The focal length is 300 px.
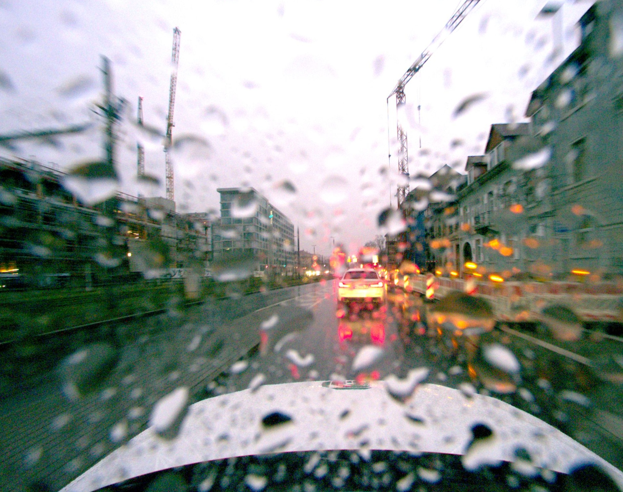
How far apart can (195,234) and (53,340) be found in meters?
11.1

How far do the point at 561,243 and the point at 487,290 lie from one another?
11228 mm

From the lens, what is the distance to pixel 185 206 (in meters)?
17.2

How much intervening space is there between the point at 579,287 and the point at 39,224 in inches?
2403

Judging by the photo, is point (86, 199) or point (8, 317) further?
point (86, 199)

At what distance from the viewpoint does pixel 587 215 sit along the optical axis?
13324mm

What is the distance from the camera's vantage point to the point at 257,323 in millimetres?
7470

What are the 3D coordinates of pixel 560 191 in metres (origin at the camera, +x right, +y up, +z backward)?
(13.27, 2.87, -15.00)

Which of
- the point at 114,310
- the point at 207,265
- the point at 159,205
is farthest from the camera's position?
the point at 207,265

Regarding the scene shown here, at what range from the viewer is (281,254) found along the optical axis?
123 ft

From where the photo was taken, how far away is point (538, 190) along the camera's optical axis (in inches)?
666

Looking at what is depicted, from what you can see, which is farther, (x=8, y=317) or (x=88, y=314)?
(x=8, y=317)

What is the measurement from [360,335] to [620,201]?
12135mm

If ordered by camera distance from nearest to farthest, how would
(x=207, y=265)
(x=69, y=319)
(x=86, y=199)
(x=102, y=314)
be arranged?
1. (x=69, y=319)
2. (x=102, y=314)
3. (x=86, y=199)
4. (x=207, y=265)

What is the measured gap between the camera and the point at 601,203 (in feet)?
40.3

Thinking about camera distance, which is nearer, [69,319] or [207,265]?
[69,319]

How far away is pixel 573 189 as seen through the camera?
552 inches

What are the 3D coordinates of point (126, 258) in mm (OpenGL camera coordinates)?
(-35742, -2604, -63152)

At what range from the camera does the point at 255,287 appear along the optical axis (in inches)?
888

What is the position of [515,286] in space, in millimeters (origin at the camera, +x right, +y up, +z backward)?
(5187, -1015, -7102)

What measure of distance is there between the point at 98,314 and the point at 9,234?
5277 centimetres

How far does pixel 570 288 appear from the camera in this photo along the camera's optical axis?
6687mm

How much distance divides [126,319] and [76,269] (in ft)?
176
